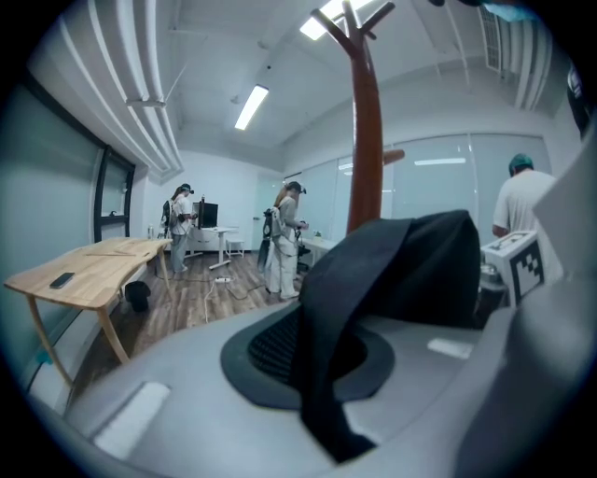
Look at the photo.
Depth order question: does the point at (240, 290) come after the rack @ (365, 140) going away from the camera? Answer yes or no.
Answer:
Yes.
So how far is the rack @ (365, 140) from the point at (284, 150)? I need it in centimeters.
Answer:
About 500.7 centimeters.
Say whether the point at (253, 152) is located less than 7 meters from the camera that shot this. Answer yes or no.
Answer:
Yes.
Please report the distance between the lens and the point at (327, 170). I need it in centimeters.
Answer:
About 288.7 centimeters.
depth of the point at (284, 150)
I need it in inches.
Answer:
About 168.0 inches.
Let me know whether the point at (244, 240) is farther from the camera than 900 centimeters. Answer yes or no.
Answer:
No.
